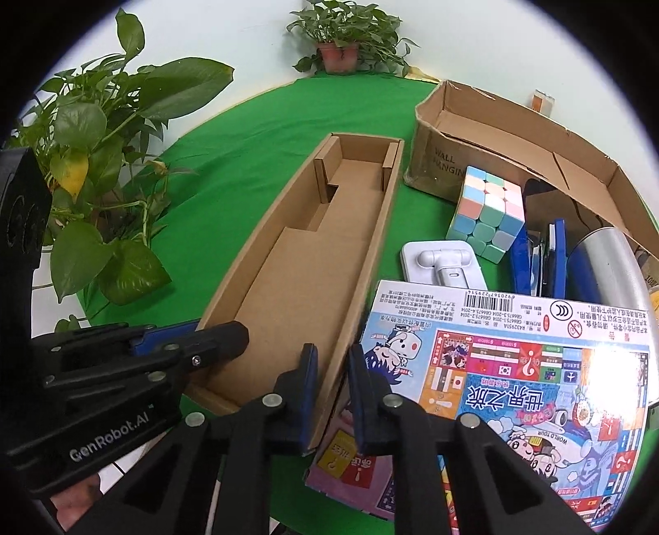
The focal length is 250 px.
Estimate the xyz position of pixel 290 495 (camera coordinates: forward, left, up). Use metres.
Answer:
(0.119, 0.027, -0.140)

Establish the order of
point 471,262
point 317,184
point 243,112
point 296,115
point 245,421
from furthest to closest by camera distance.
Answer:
point 243,112, point 296,115, point 317,184, point 471,262, point 245,421

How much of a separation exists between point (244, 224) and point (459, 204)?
21.1 centimetres

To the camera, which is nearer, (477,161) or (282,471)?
(282,471)

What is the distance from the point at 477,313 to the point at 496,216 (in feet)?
0.329

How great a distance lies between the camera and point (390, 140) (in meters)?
0.218

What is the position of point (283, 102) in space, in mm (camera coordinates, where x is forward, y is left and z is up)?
(508, 121, 455)

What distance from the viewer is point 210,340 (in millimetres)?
115

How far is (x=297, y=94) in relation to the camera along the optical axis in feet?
1.787

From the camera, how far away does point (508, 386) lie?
0.285 ft

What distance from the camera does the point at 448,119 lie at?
37.4cm

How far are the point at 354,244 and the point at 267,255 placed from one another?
0.209 feet

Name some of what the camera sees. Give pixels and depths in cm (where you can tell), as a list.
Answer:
- large open cardboard box (515, 144): 32.5 cm
- white stand (441, 267): 17.8 cm
- colourful board-game box (506, 370): 9.0 cm
- pastel puzzle cube (487, 214): 16.2 cm
- potted plant (342, 53)
- silver can (609, 267)

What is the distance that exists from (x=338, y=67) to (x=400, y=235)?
33.95 inches

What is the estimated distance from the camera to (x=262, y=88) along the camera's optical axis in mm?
613

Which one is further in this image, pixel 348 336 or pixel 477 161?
pixel 477 161

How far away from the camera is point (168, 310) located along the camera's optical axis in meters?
0.204

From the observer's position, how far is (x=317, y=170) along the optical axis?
8.62 inches
